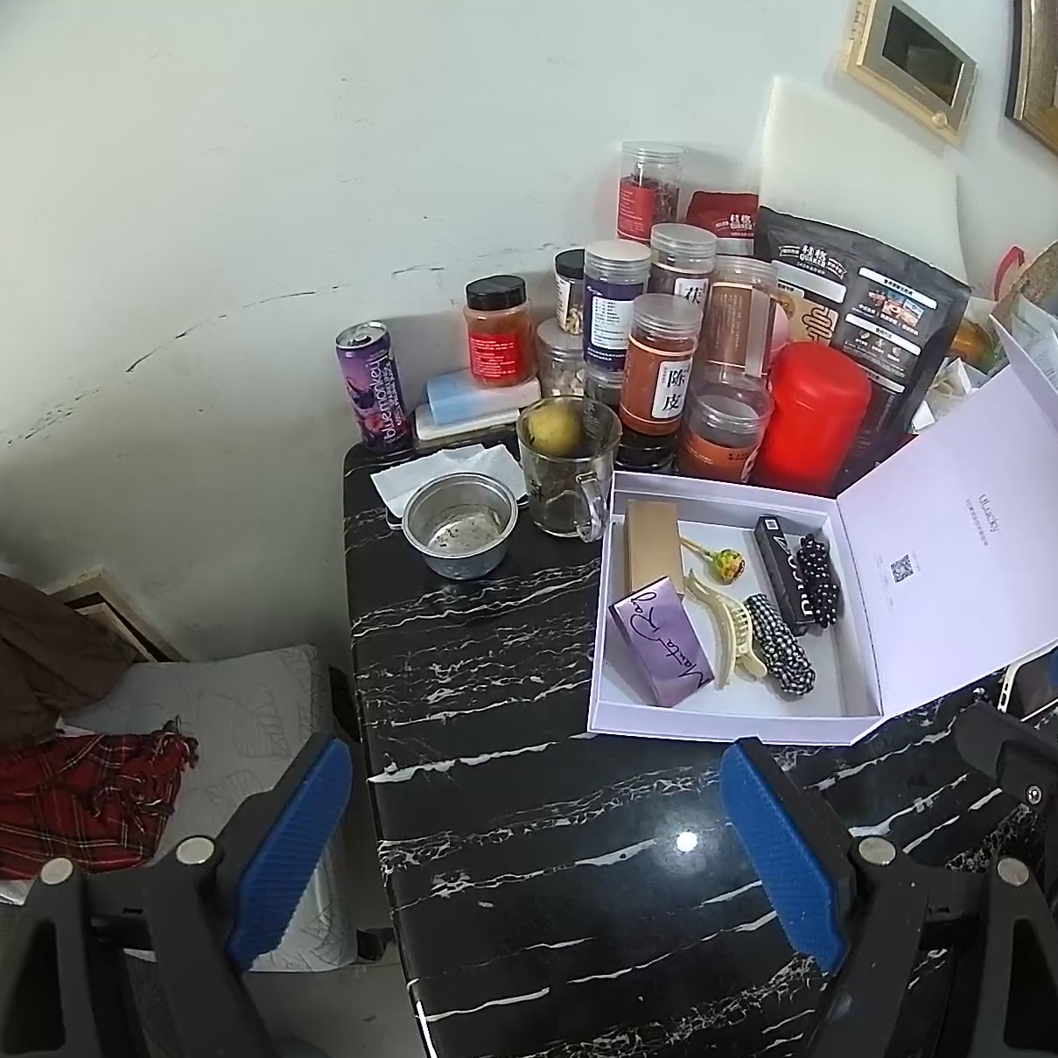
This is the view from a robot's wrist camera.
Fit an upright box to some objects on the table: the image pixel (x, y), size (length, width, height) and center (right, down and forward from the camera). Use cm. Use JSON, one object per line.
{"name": "glass mug", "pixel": [568, 444], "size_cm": [17.2, 8.7, 10.8], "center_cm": [3.7, -6.2, 49.5]}

